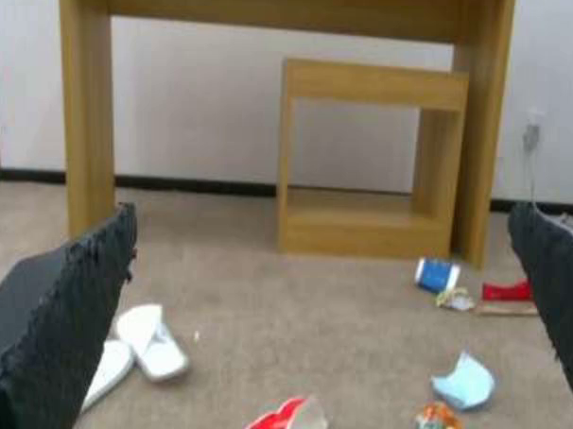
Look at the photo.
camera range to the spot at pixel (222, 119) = 1.97 m
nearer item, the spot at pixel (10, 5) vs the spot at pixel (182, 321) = The spot at pixel (182, 321)
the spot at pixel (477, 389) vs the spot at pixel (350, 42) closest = The spot at pixel (477, 389)
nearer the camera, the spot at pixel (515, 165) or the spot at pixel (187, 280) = The spot at pixel (187, 280)
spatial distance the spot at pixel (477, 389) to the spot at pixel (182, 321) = 0.65 m
